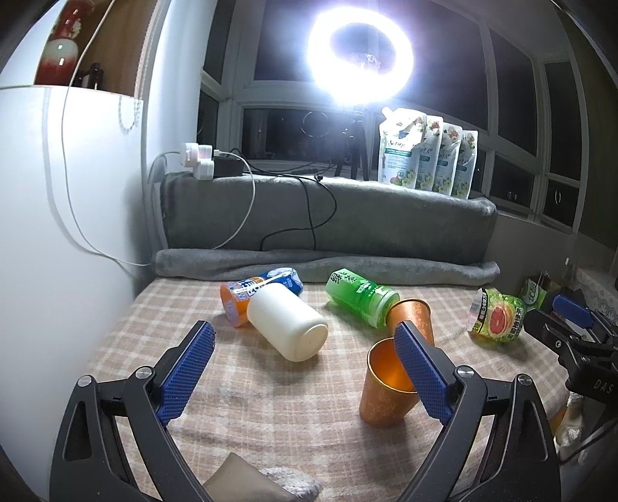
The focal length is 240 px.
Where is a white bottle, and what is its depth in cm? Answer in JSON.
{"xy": [284, 319], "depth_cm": 27.1}
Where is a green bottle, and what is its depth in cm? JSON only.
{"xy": [365, 299], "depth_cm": 34.2}
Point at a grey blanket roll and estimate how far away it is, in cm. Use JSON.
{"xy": [194, 263], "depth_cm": 43.3}
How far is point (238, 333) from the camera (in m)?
0.321
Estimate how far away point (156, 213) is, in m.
0.439
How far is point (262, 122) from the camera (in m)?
1.067
